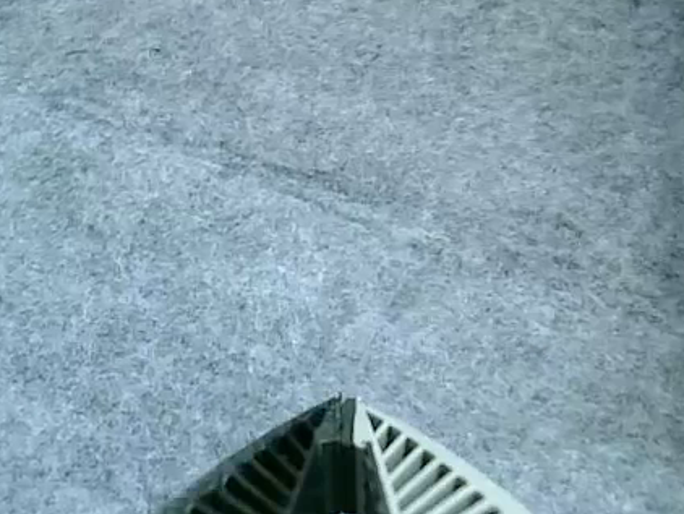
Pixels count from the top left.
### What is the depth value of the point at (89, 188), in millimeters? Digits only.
209

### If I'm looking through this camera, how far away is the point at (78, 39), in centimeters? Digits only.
23.7

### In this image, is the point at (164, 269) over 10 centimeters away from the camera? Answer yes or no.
Yes

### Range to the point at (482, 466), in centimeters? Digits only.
16.4

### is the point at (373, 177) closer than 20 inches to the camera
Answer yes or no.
Yes

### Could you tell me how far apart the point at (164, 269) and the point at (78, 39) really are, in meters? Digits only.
0.089

